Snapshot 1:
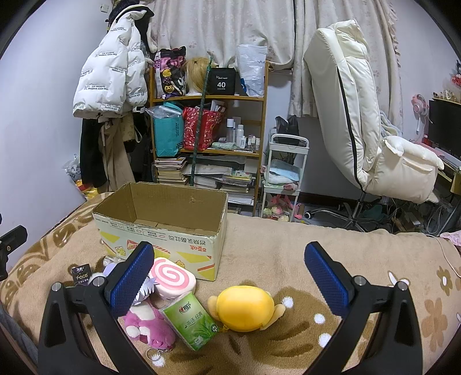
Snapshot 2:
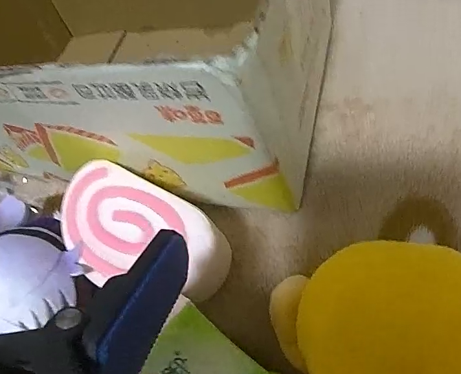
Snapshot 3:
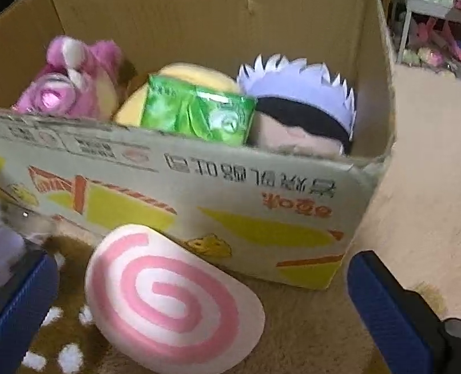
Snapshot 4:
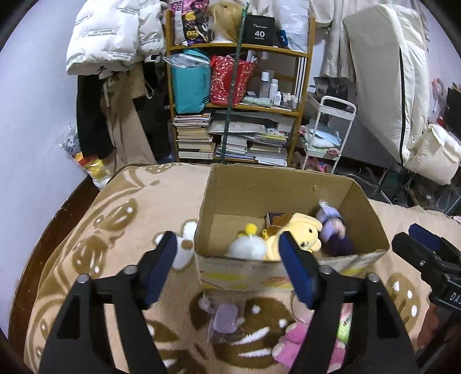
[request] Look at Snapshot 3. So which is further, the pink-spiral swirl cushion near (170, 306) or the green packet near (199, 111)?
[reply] The green packet
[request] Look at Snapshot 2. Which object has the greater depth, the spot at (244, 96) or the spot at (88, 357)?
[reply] The spot at (244, 96)
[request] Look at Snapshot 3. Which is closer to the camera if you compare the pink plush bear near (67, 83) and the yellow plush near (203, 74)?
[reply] The pink plush bear
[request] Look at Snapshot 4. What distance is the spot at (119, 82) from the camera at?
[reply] 63.1cm
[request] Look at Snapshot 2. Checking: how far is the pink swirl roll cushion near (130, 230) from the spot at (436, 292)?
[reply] 12.6cm
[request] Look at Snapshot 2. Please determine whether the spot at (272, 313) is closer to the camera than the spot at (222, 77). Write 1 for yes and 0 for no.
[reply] 0
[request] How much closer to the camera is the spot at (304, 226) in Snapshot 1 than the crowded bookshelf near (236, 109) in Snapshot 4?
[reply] 42.5cm
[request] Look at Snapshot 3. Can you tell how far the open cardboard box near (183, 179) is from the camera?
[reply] 12.5cm
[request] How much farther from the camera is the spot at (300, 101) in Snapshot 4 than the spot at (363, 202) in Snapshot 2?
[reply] 57.6cm
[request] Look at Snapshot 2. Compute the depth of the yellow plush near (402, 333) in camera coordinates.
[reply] 13.0cm
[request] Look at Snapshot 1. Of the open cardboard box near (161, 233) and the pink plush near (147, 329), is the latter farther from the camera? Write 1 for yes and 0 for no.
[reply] 0
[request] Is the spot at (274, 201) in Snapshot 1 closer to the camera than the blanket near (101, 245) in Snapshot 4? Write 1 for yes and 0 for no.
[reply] 0
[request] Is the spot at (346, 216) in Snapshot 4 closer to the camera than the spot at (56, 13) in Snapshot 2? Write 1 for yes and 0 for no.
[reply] 1
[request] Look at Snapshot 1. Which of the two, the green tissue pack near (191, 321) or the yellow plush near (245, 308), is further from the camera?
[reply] The yellow plush
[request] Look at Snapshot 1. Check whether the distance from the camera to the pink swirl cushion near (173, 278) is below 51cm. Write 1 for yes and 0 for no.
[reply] 1
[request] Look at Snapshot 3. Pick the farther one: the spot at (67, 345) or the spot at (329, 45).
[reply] The spot at (329, 45)
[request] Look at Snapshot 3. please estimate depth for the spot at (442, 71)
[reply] 77.0cm
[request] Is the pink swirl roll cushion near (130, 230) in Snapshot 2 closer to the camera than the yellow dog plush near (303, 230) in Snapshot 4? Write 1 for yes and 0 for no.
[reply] 1
